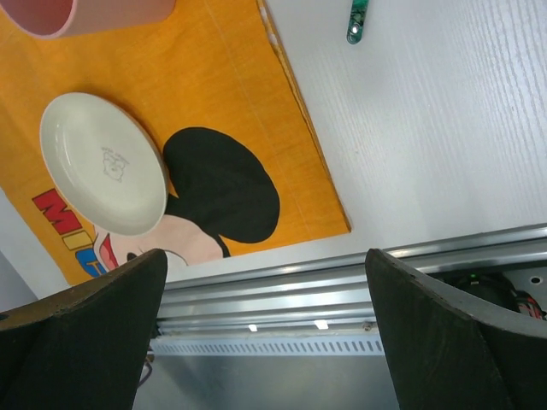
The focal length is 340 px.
**Looking at this photo's reflection in a mirror, which side of the picture is the cup on, right or left?**
right

**Scanning the photo from its left edge to its right, does the centre come before or after the cup?**
after

